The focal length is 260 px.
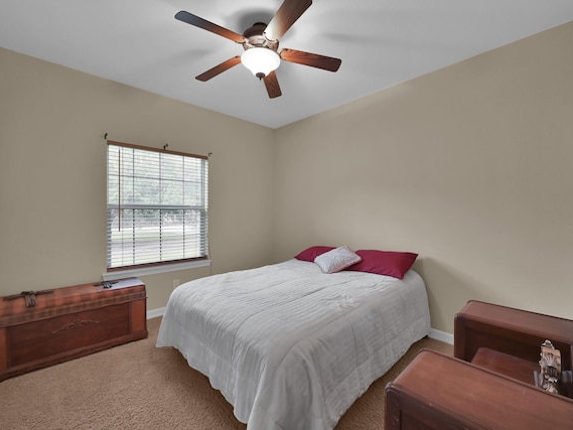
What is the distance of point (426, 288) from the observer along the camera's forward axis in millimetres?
2766

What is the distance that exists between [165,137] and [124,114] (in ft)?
1.55

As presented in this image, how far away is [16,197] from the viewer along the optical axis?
2.26 meters

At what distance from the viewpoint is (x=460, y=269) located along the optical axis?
2.56 metres

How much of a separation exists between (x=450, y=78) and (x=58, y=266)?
13.8ft

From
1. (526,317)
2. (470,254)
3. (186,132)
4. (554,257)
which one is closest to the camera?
(526,317)

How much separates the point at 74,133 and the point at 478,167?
386cm

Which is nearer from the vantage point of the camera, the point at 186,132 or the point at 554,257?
the point at 554,257

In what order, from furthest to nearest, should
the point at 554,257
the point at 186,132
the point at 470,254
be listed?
the point at 186,132 > the point at 470,254 > the point at 554,257

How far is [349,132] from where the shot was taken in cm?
340

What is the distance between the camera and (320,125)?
146 inches

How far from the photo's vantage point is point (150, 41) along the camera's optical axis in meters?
2.13

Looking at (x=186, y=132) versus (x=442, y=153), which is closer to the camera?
(x=442, y=153)

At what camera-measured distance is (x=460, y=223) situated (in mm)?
2554

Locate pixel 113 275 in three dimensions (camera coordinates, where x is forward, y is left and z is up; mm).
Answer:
(2760, 1861, -648)

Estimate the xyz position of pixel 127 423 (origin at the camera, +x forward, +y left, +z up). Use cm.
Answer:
(155, 96, -125)

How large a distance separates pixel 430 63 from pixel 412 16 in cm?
80

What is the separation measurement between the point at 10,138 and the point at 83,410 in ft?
7.53

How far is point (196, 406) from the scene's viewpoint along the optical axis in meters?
1.70

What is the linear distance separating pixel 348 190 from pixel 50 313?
3.22 meters

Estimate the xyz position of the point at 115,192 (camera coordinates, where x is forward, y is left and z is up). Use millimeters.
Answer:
(2803, 1867, 241)

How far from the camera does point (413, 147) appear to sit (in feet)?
9.37

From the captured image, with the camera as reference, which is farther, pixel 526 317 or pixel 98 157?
pixel 98 157
